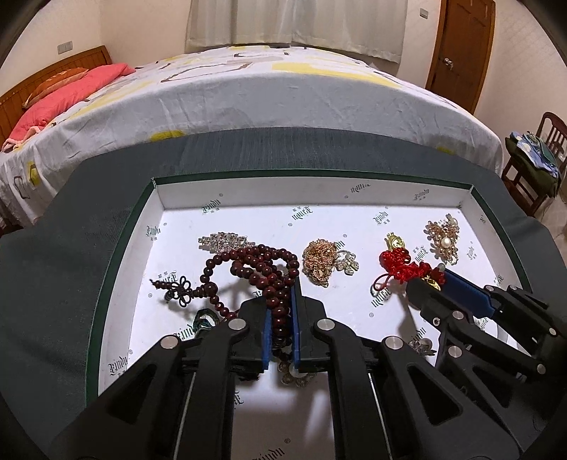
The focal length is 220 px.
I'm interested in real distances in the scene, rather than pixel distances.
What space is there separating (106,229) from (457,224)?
1.119ft

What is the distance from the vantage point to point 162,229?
0.163 metres

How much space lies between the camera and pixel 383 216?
7.18 inches

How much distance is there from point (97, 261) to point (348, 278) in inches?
8.12

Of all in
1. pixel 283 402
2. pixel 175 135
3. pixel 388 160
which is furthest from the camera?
pixel 175 135

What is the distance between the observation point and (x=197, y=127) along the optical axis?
0.328m

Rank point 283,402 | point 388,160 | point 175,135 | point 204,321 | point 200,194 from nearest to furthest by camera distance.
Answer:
1. point 283,402
2. point 204,321
3. point 200,194
4. point 388,160
5. point 175,135

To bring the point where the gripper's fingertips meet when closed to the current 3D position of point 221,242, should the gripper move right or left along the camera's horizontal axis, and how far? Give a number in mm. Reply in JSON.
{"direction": "left", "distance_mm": 45}

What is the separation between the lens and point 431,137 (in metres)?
0.344

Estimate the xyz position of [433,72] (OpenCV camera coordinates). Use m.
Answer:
(1.360, -1.425, 1.232)

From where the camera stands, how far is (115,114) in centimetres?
29.5

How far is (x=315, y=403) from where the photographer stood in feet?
0.297

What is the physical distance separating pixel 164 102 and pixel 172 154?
128mm

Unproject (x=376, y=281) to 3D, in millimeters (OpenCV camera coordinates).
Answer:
(66, 38, 141)

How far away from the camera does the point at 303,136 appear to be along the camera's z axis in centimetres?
30.8

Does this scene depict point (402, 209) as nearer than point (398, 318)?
No

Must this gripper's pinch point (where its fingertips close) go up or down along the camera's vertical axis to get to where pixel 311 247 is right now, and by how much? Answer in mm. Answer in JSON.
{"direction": "up", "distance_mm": 22}

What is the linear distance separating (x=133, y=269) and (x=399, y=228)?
214 mm

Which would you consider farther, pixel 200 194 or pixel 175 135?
pixel 175 135

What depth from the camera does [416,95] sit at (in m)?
0.305

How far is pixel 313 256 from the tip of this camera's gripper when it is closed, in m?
0.029

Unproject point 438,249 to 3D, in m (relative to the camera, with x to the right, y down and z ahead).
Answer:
(0.138, 0.019, 0.159)

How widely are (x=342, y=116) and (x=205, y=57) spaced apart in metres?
0.829

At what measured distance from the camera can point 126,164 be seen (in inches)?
10.44

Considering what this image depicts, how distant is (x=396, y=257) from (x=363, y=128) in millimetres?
285

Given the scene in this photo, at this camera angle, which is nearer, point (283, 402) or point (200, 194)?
point (283, 402)

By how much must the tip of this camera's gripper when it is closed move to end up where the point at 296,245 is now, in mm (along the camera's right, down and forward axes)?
(9, -23, 29)
